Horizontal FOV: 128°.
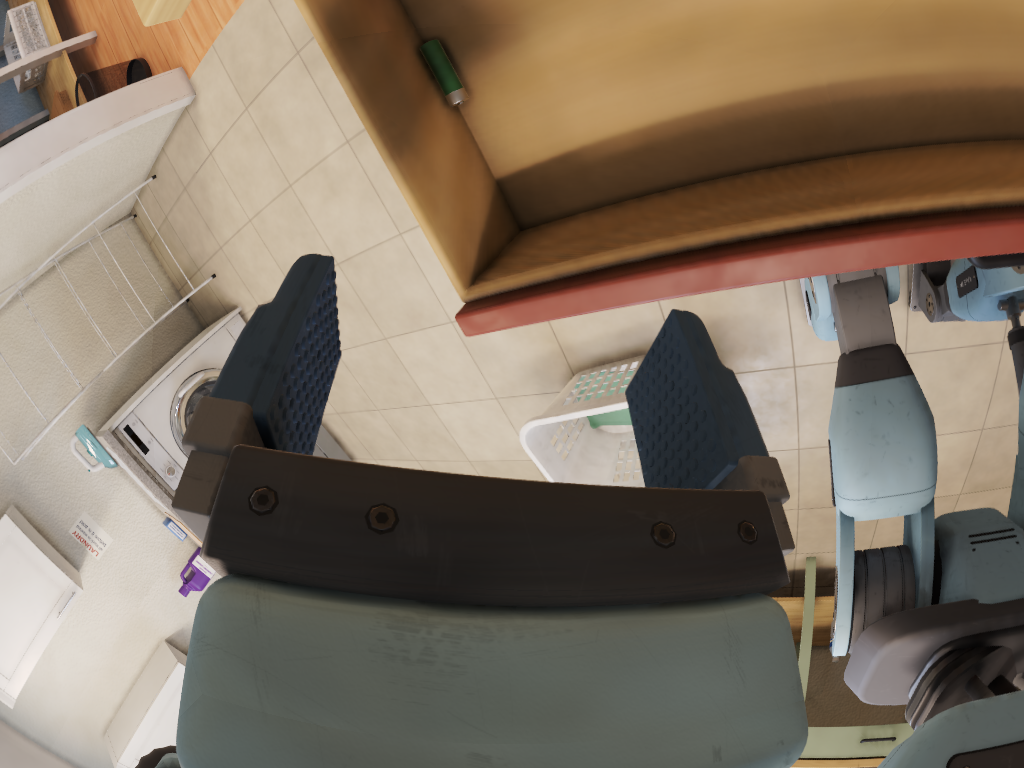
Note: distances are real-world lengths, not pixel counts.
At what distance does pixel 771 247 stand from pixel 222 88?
174.9 centimetres

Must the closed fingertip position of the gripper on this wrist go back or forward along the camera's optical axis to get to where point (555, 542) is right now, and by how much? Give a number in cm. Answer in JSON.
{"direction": "back", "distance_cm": 6.7}

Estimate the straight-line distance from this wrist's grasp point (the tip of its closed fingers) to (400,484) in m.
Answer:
0.073

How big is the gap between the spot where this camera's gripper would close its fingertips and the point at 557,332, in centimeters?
121.3

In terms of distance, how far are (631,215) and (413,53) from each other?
0.180 metres

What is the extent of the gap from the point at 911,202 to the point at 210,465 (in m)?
0.253

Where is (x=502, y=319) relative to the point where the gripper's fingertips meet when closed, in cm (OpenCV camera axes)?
(-0.2, -2.1, 12.4)

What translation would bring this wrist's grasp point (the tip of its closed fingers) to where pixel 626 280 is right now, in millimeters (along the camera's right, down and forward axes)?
(58, -34, 79)

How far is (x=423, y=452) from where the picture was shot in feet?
6.824

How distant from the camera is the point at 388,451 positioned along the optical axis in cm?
221.4

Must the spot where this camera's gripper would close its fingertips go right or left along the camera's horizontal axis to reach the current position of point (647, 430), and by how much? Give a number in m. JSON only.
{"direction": "right", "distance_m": 0.044}

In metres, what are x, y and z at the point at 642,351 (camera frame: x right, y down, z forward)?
(0.367, -0.091, 1.253)

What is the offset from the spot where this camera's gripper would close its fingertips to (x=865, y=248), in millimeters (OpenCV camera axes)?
(153, -42, 17)

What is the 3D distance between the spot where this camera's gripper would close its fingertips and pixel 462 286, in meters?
0.147

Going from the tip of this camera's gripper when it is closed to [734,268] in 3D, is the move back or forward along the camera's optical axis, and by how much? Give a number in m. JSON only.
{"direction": "forward", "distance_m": 0.052}

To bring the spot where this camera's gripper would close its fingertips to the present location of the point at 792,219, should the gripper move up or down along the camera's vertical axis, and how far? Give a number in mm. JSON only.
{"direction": "up", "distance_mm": 58}

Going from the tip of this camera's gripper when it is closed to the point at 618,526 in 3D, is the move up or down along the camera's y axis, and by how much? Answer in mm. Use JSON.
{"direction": "down", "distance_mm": 37}

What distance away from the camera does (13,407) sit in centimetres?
125.6

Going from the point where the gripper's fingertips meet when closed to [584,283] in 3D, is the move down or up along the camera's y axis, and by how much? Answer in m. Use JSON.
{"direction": "up", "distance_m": 0.035}

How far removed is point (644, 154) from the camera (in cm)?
25.7
